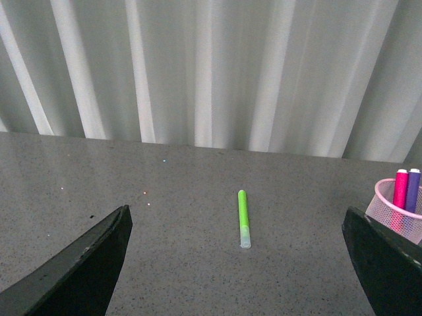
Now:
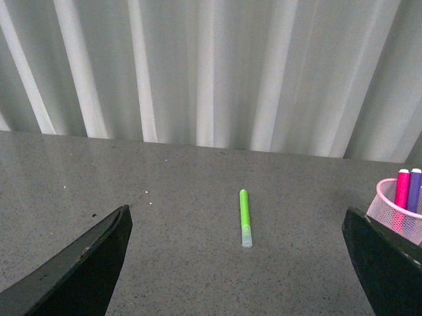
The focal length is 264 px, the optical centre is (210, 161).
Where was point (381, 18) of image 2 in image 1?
[379, 17]
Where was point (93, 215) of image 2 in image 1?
[91, 216]
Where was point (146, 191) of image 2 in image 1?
[144, 192]
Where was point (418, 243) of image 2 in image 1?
[417, 243]
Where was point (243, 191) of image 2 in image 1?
[242, 191]
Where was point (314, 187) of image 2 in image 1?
[313, 187]
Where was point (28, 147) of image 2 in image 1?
[25, 148]
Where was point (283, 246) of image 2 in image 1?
[281, 247]
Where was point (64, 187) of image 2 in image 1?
[61, 188]
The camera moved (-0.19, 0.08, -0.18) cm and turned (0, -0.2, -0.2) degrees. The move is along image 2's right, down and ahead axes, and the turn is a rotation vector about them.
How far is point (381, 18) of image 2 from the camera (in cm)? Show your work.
Same point in image 1: (379, 17)
Lens distortion: small
With the camera's turn undone = (379, 17) rotated by (0, 0.2, 0.2) degrees = (381, 17)
Shift in y = 17 - 18 = -1 px, too small to triangulate
Estimated depth ≈ 49.2 cm
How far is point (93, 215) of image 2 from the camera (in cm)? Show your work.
Same point in image 1: (91, 216)
Lens distortion: small
With the camera's turn undone = (91, 216) rotated by (0, 0.2, 0.2) degrees = (92, 216)
Shift in x = 92 - 93 = -1 px, too small to triangulate
Estimated depth ≈ 46.5 cm
